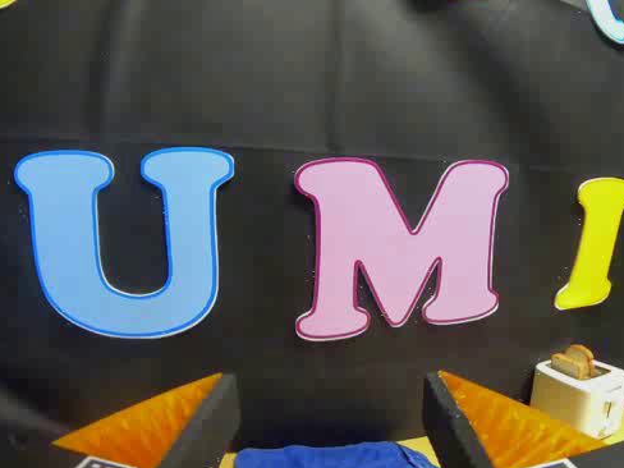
I'd like the distance from the camera to the white toaster at pixel <581, 393>. I need it in inches.
22.6 inches
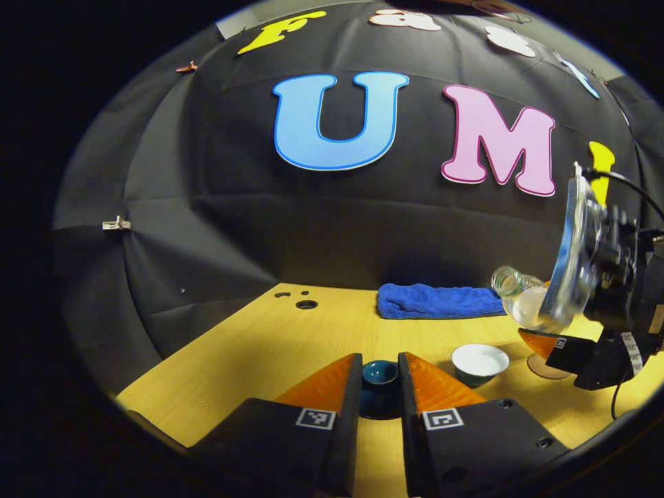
I'd like the distance from the camera to the blue cloth at pixel <440, 301>. I need it in inches.
18.7 inches
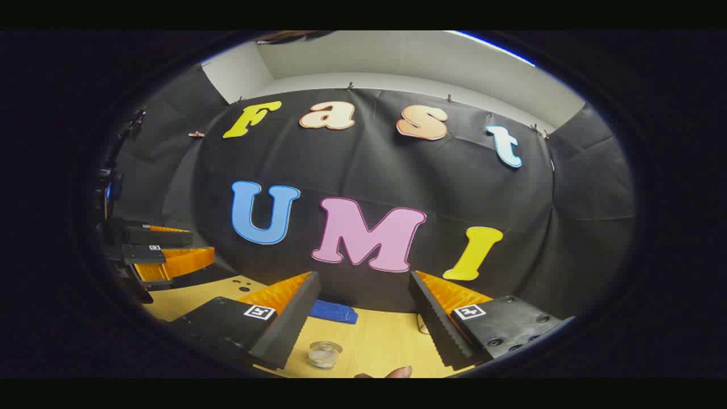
I'd like the distance from the camera to the folded blue cloth at pixel <334, 311>. I need it in inches.
28.6 inches
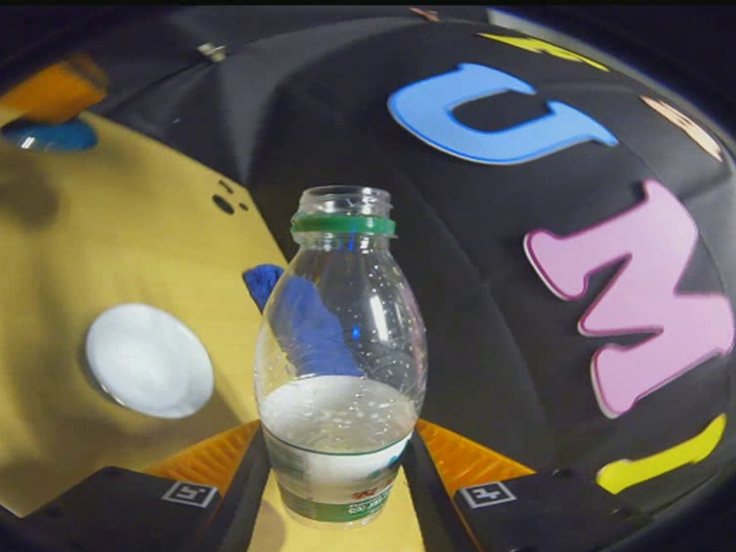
I'd like the distance from the camera to the point at <399, 460>. I need it in inches.
4.3 inches
